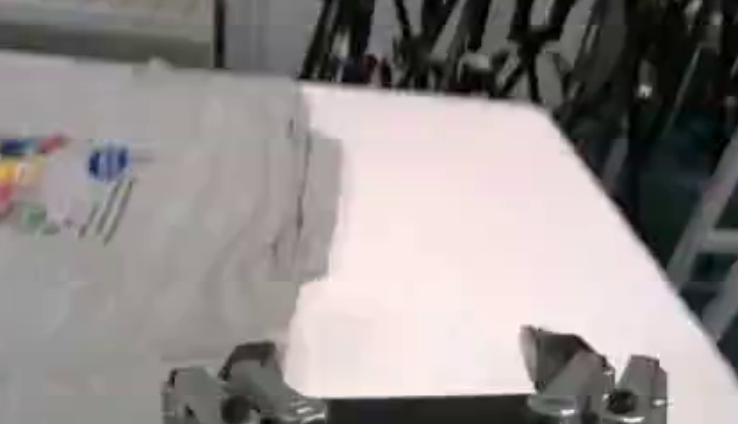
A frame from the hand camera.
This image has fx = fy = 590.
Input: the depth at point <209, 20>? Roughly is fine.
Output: It's about 1059 millimetres away.
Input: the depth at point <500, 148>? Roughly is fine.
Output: It's about 650 millimetres away.
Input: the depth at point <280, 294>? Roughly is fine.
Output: It's about 421 millimetres away.
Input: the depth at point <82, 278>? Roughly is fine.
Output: It's about 416 millimetres away.
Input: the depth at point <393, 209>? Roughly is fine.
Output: It's about 530 millimetres away.
